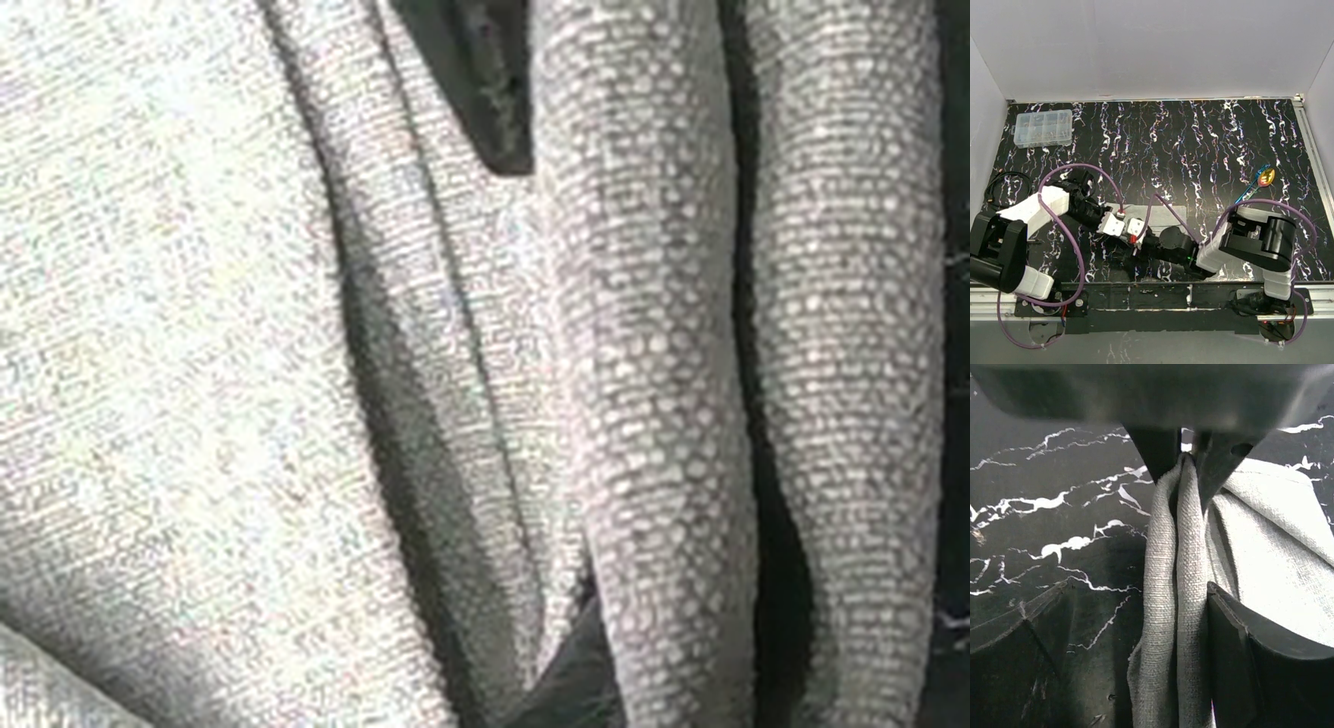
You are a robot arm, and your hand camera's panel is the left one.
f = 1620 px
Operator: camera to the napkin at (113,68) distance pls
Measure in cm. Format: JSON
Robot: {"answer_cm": 16}
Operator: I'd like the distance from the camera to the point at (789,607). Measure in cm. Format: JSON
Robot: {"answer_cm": 11}
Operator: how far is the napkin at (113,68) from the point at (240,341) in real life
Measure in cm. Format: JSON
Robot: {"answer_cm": 3}
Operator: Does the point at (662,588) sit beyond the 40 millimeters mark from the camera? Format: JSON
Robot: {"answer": true}
